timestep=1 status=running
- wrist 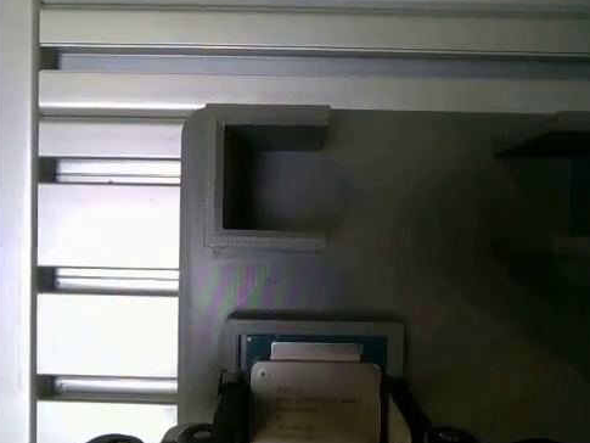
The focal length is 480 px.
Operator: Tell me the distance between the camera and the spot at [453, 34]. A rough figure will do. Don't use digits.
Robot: Eighteen centimetres
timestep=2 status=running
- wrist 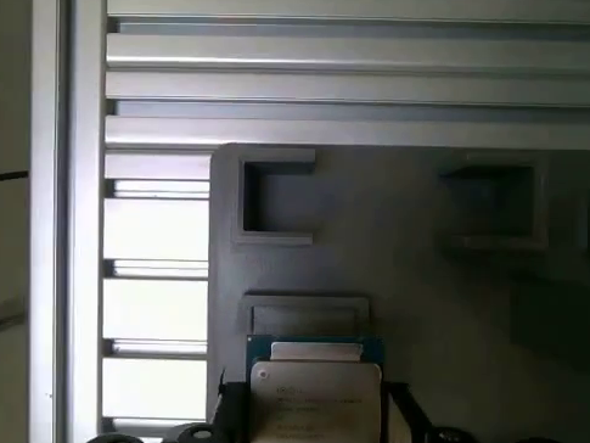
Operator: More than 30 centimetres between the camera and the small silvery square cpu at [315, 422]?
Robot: No
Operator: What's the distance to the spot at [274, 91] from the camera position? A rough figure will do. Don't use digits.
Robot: Twenty-four centimetres
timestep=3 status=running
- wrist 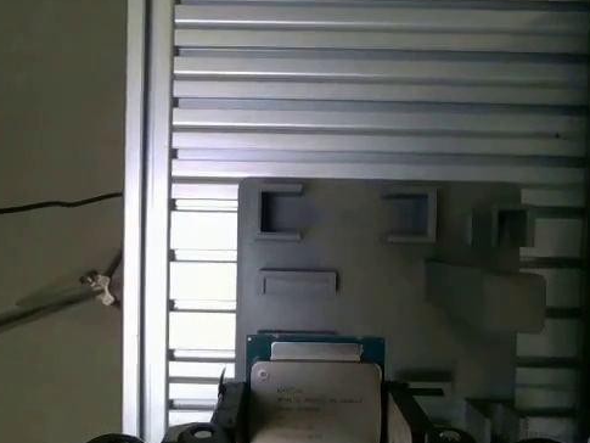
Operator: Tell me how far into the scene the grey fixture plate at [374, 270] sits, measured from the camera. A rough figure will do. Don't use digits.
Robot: Thirty-seven centimetres
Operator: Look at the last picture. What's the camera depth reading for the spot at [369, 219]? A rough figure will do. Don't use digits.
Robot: Thirty-seven centimetres
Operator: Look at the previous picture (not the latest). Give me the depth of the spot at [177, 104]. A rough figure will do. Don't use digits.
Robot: Twenty-four centimetres
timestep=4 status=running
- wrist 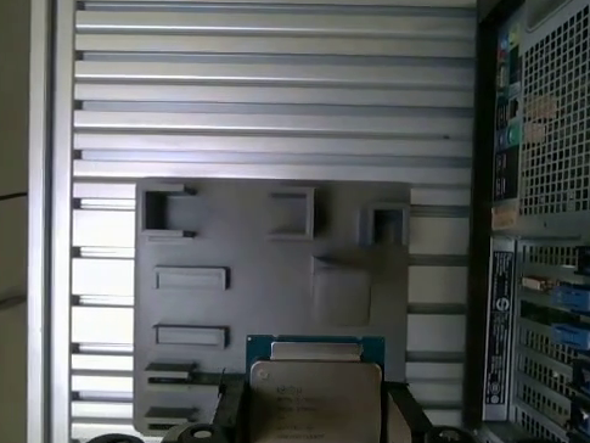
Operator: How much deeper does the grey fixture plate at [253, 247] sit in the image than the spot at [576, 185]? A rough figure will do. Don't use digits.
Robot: Eleven centimetres
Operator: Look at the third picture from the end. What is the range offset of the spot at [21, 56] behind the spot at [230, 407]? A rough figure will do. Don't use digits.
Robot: Ninety-two centimetres
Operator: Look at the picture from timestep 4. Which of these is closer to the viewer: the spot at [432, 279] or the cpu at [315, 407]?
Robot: The cpu at [315, 407]
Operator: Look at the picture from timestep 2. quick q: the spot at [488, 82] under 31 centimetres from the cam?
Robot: Yes
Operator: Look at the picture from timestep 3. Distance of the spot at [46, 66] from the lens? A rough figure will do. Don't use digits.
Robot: One hundred twenty centimetres
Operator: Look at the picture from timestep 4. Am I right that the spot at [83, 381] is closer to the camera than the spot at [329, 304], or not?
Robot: No
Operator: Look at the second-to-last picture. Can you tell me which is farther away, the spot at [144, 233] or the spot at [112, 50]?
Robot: The spot at [112, 50]
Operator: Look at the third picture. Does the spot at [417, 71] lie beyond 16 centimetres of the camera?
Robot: Yes
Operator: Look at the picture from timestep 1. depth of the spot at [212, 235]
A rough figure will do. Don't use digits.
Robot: Thirteen centimetres
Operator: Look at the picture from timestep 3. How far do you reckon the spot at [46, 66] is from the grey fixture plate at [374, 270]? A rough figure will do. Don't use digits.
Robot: One hundred sixteen centimetres
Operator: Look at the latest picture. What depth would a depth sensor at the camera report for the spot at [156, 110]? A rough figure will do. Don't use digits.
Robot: Thirty-nine centimetres
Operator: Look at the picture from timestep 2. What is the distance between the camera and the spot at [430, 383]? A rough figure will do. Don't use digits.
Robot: Twenty-three centimetres
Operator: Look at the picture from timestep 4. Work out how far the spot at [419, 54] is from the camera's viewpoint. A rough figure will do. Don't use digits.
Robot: Thirty-nine centimetres
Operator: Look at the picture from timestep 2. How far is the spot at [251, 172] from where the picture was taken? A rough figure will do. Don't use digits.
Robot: Twenty-one centimetres
